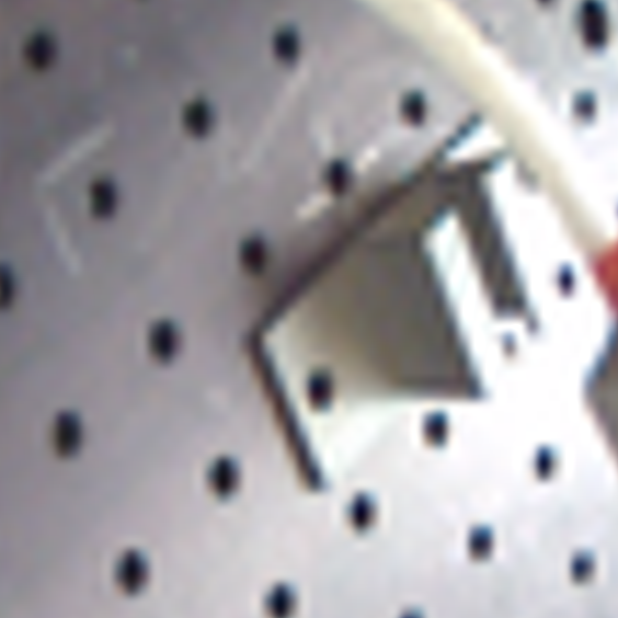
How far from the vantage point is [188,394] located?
0.241 metres

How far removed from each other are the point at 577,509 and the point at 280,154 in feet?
0.351

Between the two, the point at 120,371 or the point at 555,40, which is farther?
the point at 555,40

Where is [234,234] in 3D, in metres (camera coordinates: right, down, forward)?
(-0.015, -0.011, 0.247)

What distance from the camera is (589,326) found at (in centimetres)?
30.2

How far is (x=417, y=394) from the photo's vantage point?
26.3cm

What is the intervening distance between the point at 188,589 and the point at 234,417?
0.092 ft

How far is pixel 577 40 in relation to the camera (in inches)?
11.90

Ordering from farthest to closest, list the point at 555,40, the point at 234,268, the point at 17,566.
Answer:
the point at 555,40
the point at 234,268
the point at 17,566

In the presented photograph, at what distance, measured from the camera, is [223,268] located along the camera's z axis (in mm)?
246

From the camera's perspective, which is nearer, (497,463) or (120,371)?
(120,371)

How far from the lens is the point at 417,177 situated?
27.2cm

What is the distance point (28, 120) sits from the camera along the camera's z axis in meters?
0.224

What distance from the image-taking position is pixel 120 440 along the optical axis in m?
0.233

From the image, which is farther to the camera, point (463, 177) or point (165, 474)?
point (463, 177)

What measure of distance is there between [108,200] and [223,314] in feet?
0.096

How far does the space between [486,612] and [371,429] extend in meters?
0.050

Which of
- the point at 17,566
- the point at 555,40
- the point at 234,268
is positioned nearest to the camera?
the point at 17,566

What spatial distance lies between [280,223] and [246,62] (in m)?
0.026

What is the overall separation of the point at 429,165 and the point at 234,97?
0.050 metres

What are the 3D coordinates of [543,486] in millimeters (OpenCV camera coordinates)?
(58, 33, 292)

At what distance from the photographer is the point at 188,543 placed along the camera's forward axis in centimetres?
24.0

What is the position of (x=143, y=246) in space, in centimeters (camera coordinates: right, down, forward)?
(-3.3, -0.9, 23.6)
